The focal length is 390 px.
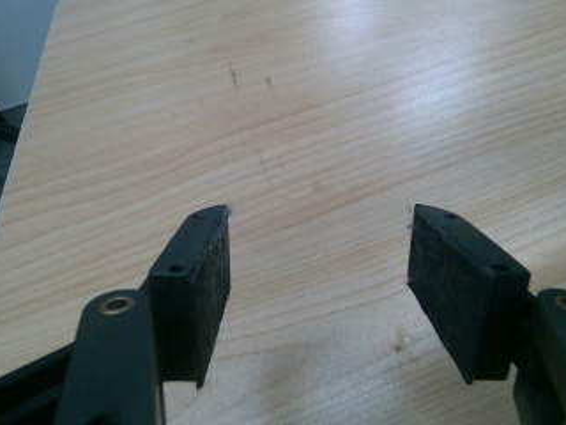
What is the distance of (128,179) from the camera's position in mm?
211

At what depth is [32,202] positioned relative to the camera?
0.21 m

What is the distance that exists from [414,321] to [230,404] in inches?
2.76

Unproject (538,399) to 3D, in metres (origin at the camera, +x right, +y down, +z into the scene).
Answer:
(0.044, 0.032, 0.066)

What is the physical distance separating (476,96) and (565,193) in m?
0.07

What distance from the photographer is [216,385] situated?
0.439 ft

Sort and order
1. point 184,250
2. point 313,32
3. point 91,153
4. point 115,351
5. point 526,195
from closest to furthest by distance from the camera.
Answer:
point 115,351 < point 184,250 < point 526,195 < point 91,153 < point 313,32

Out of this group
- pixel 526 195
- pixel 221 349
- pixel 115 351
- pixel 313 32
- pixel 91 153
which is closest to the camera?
pixel 115 351

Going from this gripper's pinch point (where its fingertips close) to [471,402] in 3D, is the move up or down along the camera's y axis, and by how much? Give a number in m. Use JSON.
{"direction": "down", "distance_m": 0.052}

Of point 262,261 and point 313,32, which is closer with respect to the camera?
point 262,261

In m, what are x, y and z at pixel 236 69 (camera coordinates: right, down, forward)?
(-0.033, -0.099, 0.266)

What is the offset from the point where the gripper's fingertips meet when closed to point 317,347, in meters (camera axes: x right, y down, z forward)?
(0.003, 0.041, 0.023)

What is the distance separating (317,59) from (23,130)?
0.678 ft

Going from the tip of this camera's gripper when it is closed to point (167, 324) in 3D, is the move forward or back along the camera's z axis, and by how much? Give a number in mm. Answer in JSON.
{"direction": "back", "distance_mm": 40}

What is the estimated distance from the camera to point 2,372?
0.481ft

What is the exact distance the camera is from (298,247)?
0.17 meters

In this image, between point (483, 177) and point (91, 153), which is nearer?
point (483, 177)

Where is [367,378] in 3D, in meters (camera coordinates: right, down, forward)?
(0.028, 0.055, 0.127)

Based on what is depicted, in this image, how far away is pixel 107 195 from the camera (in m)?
0.21

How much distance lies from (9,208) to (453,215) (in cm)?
22.8

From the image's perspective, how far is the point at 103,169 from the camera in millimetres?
221

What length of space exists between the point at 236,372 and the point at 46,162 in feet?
0.60

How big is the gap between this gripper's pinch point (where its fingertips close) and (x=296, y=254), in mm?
50

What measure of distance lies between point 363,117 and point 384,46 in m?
0.07

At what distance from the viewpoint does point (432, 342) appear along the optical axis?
0.13m

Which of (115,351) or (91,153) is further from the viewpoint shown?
(91,153)

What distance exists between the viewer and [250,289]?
15.6cm
